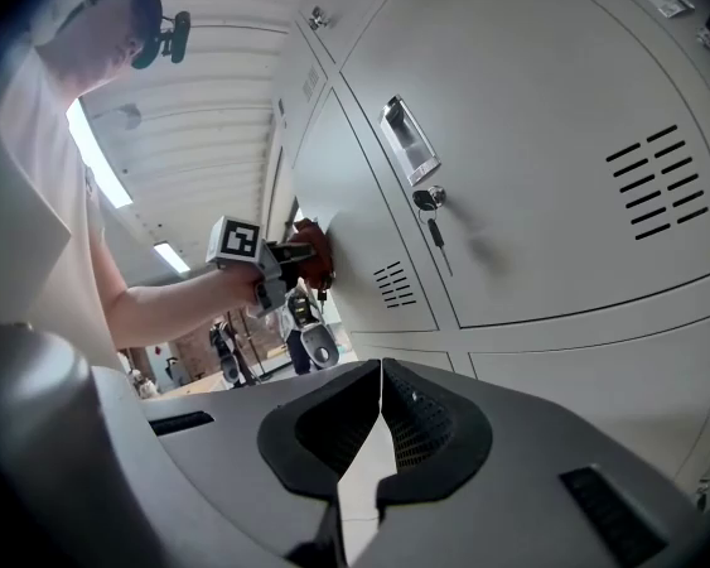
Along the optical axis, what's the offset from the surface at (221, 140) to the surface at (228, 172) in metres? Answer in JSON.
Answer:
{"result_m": 0.421}
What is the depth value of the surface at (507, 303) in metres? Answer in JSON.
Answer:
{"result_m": 0.141}
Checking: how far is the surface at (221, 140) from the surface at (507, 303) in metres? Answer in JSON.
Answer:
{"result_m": 2.386}
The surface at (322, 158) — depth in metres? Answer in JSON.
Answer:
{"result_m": 0.319}
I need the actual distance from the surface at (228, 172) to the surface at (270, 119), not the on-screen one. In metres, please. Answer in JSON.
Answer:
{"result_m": 0.805}
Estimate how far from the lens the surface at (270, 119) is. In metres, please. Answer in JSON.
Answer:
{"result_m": 1.424}
